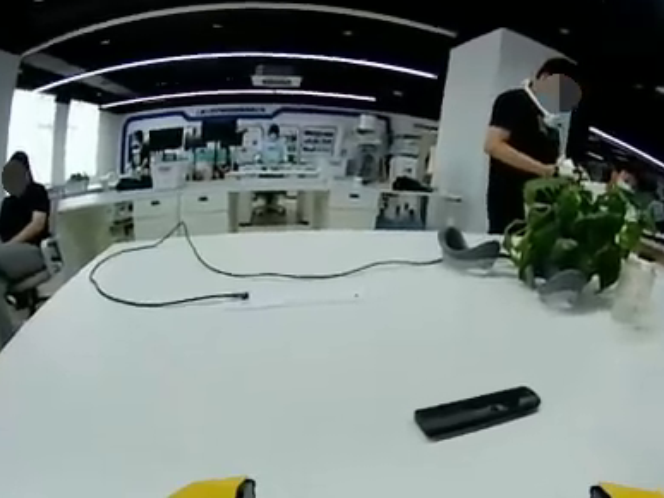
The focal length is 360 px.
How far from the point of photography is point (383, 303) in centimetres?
63.2

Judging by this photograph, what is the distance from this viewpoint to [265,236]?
1.12 m

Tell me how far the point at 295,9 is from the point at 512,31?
2137mm

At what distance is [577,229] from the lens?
2.165 ft

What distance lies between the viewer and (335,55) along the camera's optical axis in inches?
174.33

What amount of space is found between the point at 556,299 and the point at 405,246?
0.50 metres

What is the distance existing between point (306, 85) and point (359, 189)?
11.432 feet

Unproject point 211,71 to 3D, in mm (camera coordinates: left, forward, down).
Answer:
(2069, 5103, -2833)

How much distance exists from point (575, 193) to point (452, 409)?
627 mm

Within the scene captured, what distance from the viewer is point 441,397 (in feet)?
1.21

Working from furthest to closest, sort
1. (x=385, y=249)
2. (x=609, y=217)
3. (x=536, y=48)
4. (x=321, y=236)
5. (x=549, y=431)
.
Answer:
(x=536, y=48) → (x=321, y=236) → (x=385, y=249) → (x=609, y=217) → (x=549, y=431)

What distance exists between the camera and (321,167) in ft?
11.51

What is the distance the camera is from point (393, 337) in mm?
510

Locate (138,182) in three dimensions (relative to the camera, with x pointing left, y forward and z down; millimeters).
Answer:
(1752, 2865, -632)

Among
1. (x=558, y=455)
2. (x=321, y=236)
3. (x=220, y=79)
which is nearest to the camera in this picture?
(x=558, y=455)

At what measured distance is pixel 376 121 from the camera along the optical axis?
18.710 ft

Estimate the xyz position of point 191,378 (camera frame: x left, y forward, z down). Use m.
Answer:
(0.180, 0.402, 0.146)

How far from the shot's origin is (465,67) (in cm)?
333.2

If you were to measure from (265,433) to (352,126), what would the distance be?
588.9 cm

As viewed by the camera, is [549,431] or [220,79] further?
[220,79]

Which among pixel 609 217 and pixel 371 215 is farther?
pixel 371 215

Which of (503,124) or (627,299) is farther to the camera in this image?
(503,124)

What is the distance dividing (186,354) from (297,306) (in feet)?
0.72
